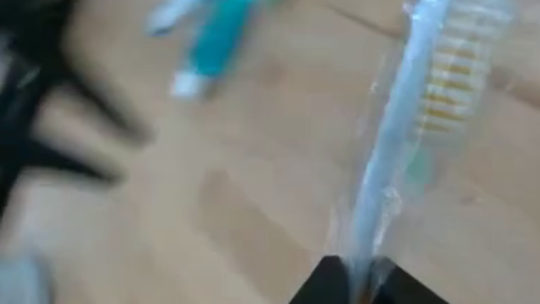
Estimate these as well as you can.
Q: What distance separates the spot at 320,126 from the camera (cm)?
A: Depth: 28.7 cm.
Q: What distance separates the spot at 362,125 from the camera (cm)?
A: Depth: 26.7 cm.
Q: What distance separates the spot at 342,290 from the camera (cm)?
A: Depth: 8.3 cm.
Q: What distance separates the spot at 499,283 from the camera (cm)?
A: Depth: 20.7 cm.
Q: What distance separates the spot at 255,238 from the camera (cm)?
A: Depth: 31.1 cm.
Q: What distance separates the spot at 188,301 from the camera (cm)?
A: Depth: 34.7 cm.
